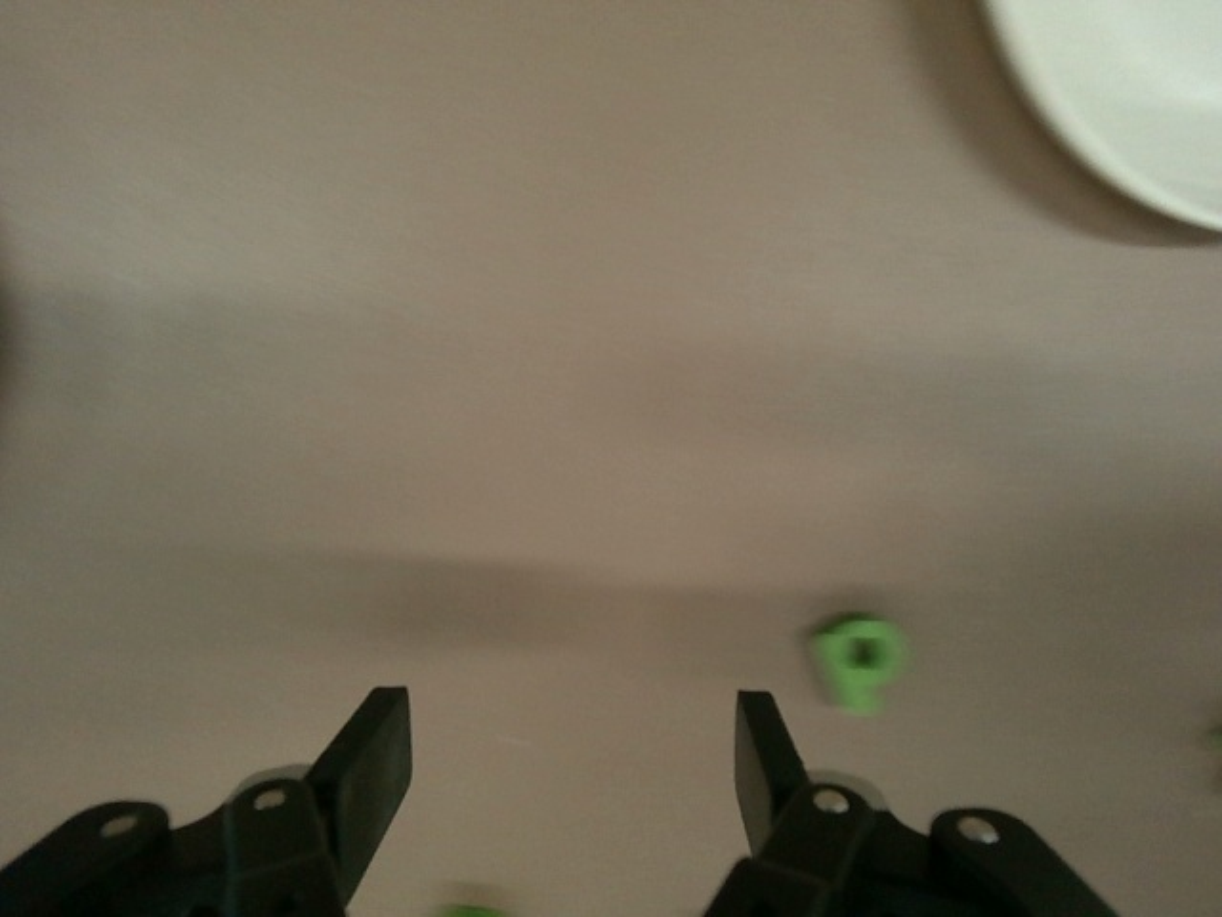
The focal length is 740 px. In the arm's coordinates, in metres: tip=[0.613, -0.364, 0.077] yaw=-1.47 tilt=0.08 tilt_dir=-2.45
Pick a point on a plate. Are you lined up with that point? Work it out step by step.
Plate: pixel (1121, 75)
Going straight down, the gripper lands at: (575, 616)
Gap right in the picture ≈ 0.161 m
Gap up in the picture ≈ 0.163 m
Picture right, in the arm's axes = (cos(yaw), sin(yaw)) = (cos(-1.47), sin(-1.47)) = (0.101, -0.995)
Picture up, in the arm's axes = (-sin(yaw), cos(yaw)) = (0.995, 0.101)
Move = gap right × picture right + gap up × picture up = 0.161 × (0.101, -0.995) + 0.163 × (0.995, 0.101) = (0.178, -0.144) m
Target = tip + move = (0.613, -0.364) + (0.178, -0.144) = (0.791, -0.508) m
Length of the move = √(0.178² + (-0.144)²) = 0.229 m
Lined up (within 0.02 m)? 0.229 ≥ 0.02, so no
